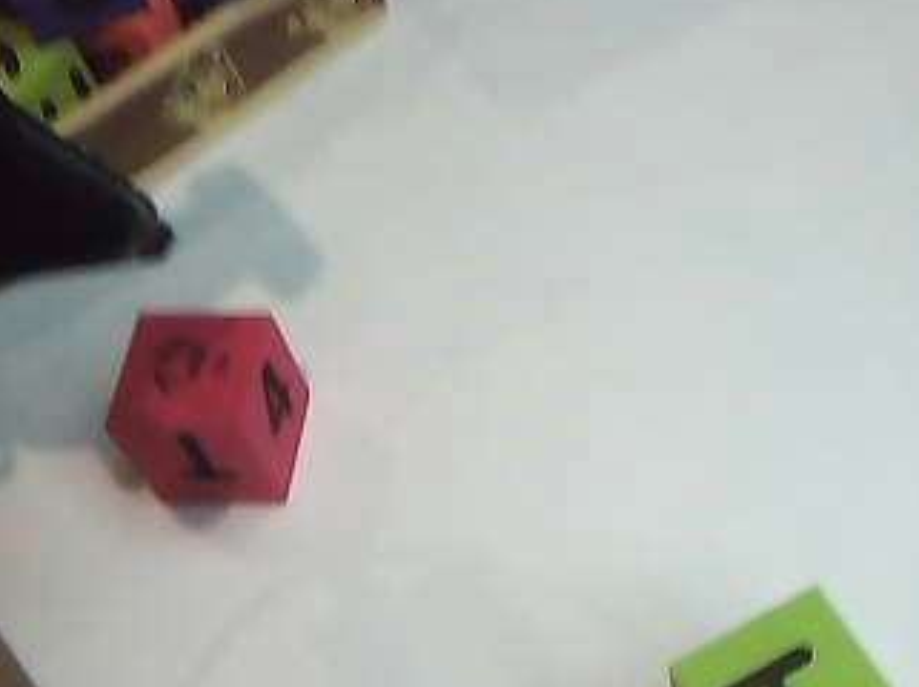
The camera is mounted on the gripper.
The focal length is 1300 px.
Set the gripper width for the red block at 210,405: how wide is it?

70 millimeters

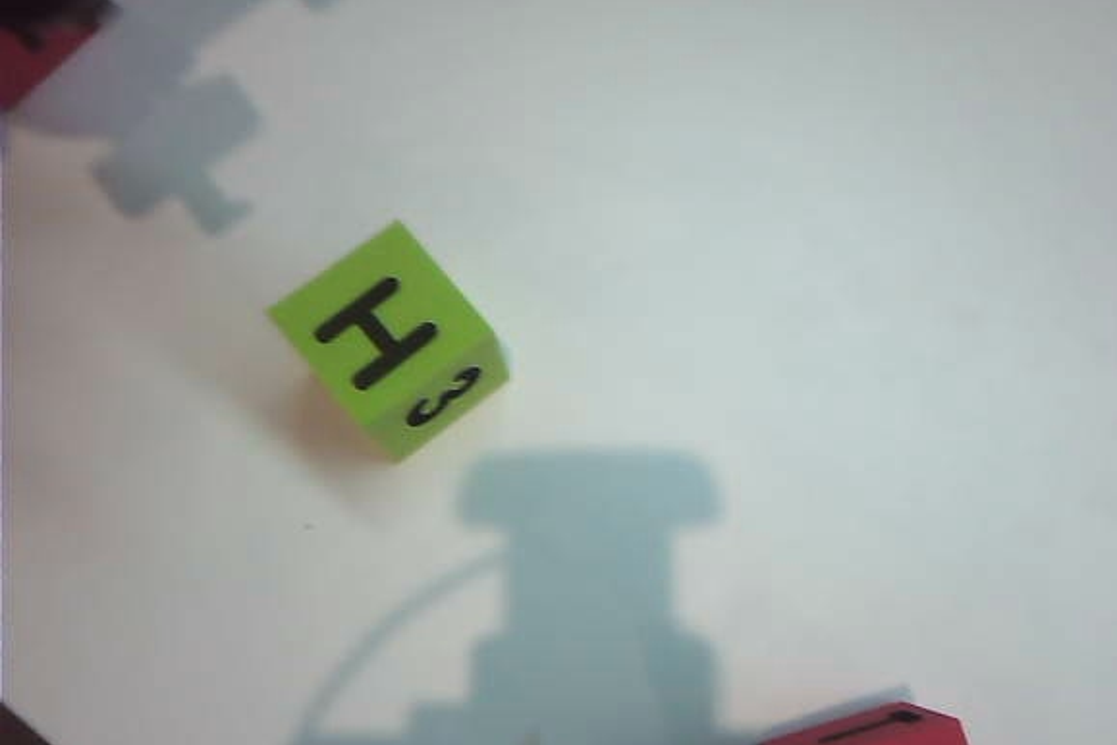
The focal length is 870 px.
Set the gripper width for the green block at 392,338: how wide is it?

50 millimeters

